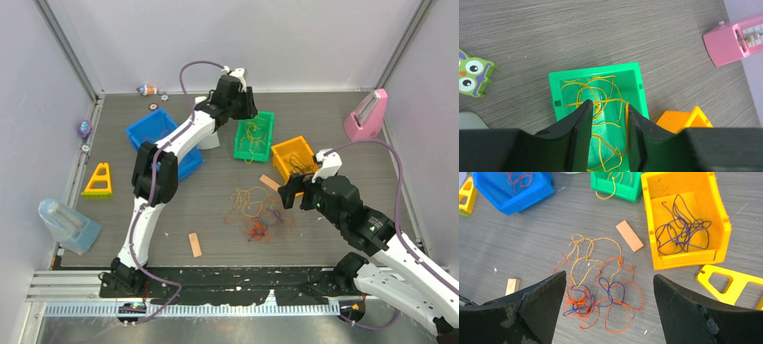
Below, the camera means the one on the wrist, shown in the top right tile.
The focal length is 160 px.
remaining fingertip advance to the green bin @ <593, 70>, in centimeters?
5.5 cm
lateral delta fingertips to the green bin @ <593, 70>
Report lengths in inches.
0.7 in left
